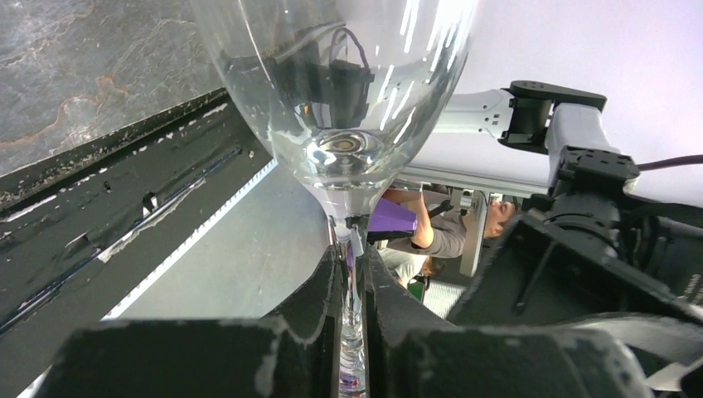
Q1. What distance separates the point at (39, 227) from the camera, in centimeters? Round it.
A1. 24 centimetres.

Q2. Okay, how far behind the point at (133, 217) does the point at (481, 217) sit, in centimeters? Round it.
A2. 75 centimetres.

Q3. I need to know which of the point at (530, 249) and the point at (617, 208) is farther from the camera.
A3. The point at (617, 208).

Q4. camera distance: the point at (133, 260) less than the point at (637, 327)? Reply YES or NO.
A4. NO.

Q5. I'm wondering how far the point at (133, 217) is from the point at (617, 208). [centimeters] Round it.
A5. 40 centimetres.

